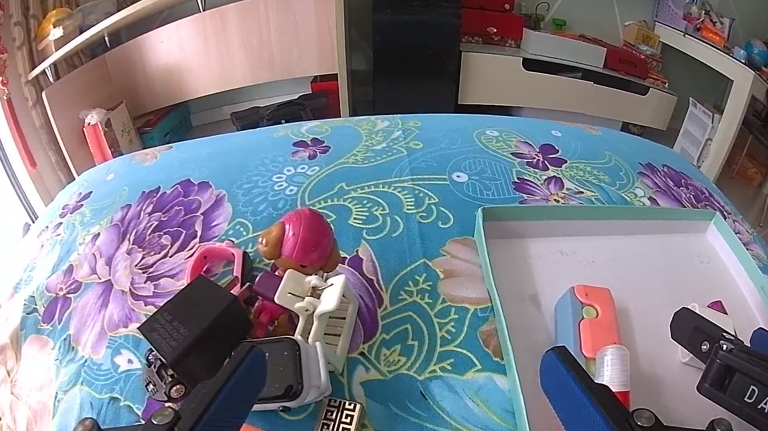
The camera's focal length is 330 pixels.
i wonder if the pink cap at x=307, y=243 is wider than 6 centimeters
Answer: No.
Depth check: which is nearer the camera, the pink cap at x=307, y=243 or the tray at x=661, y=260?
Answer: The pink cap.
